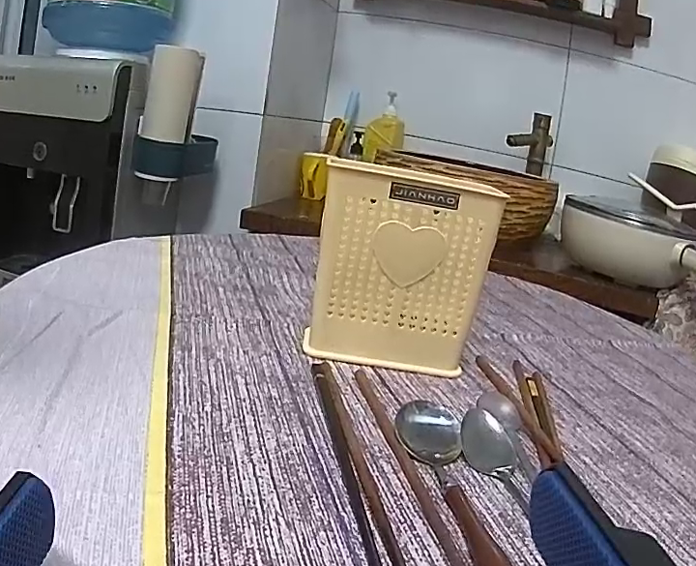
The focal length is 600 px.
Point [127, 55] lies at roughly 0.985 m from the camera.
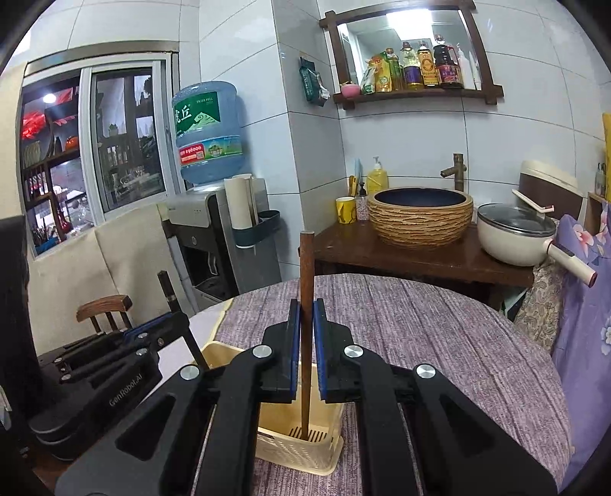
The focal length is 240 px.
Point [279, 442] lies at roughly 0.129 m from the camera.
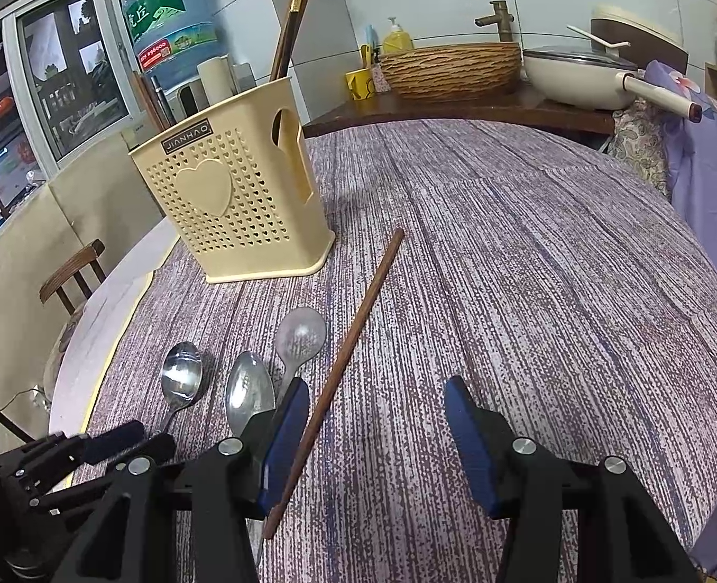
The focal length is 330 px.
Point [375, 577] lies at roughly 0.100 m from the camera.
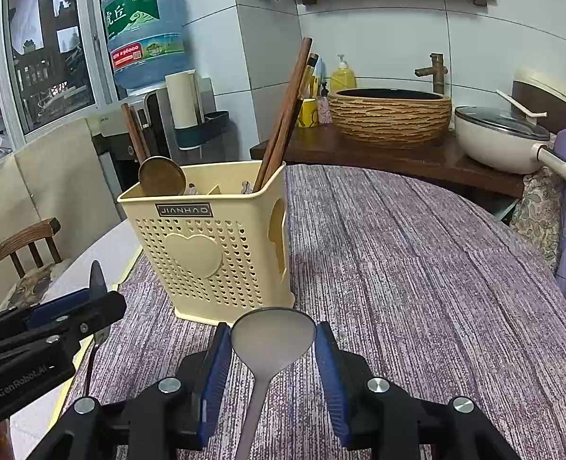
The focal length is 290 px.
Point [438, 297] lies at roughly 0.289 m from the camera.
